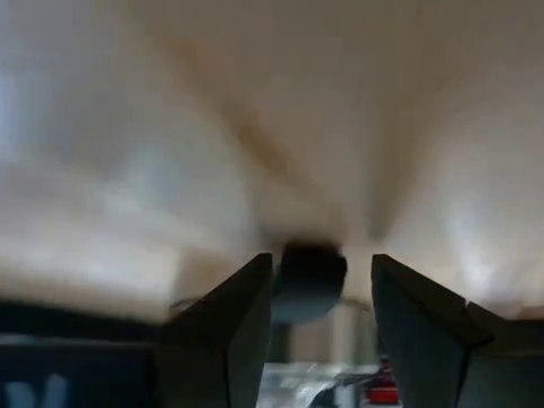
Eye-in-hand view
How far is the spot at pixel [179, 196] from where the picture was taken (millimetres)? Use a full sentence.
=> The camera is separated from the spot at pixel [179, 196] by 100 mm.
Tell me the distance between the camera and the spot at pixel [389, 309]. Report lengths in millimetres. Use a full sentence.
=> From the lens, the spot at pixel [389, 309] is about 98 mm away.
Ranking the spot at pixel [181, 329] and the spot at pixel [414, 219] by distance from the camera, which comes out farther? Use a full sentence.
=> From the camera's viewpoint, the farther of the spot at pixel [181, 329] and the spot at pixel [414, 219] is the spot at pixel [414, 219].
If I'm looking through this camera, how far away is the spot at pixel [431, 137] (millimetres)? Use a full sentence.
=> By my estimate, the spot at pixel [431, 137] is 75 mm from the camera.
